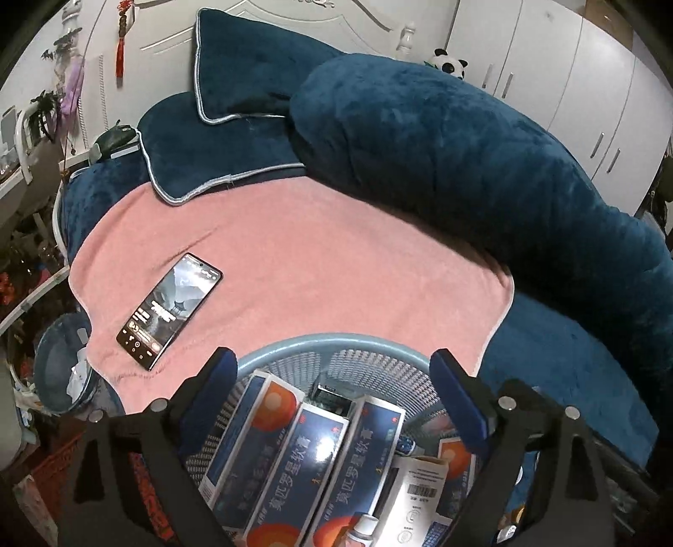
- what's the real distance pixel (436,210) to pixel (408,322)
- about 22.7 cm
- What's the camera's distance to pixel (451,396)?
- about 8.4 cm
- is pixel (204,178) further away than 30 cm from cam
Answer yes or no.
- yes
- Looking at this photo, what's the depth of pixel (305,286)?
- about 32.3 cm
